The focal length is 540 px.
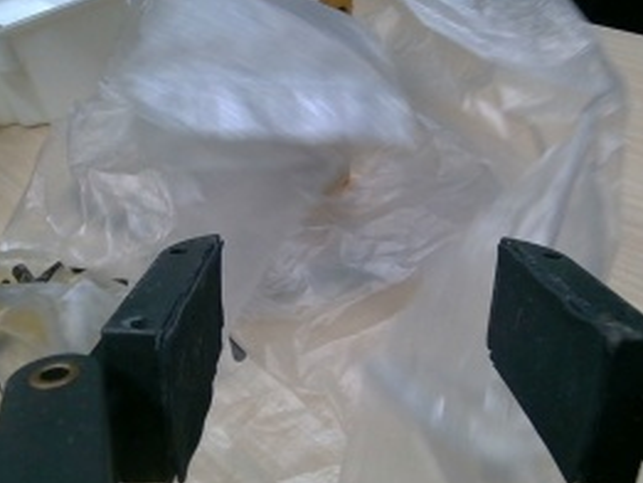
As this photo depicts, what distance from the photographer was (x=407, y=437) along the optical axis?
21.1cm

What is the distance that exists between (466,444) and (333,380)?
0.058m

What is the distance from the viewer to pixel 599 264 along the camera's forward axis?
0.894 ft

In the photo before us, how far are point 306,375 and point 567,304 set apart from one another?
0.549 ft

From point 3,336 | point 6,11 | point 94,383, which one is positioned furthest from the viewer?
point 6,11

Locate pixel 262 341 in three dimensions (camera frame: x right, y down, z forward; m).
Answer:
(-0.027, 0.045, 0.244)

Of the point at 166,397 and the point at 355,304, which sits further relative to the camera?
the point at 355,304

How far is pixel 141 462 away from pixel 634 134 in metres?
0.385

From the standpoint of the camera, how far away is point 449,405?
0.717 feet

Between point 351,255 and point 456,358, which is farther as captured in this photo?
point 351,255

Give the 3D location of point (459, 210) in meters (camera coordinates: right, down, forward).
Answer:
(0.074, -0.017, 0.292)

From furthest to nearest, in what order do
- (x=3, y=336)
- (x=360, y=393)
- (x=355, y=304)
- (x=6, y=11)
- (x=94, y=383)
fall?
(x=6, y=11) → (x=355, y=304) → (x=360, y=393) → (x=3, y=336) → (x=94, y=383)

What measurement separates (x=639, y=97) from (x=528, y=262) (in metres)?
0.380

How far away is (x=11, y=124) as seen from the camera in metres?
0.389

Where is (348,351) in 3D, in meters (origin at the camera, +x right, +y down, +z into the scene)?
(0.012, 0.049, 0.240)

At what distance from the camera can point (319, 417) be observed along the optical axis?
0.219 metres

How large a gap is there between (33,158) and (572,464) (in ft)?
1.238

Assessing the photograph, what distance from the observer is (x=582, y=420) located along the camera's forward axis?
2.91 inches

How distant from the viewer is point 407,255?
0.273 m

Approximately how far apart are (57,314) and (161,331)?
144 mm

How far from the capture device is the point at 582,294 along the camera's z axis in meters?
0.080

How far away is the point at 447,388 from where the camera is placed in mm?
224

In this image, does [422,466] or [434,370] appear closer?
[422,466]
